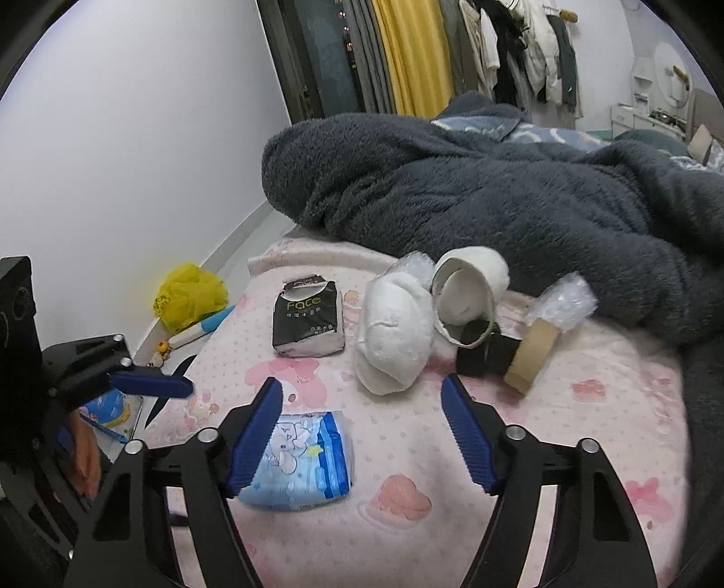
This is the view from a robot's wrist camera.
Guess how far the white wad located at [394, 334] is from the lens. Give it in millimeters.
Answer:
152 mm.
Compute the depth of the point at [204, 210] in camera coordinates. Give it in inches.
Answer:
48.6 in.
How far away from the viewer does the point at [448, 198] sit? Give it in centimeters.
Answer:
26.1 cm.
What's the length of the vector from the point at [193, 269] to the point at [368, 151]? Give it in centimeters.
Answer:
106.9 cm.
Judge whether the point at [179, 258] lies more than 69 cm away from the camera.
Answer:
Yes.
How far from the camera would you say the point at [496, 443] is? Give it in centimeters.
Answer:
7.0 cm.
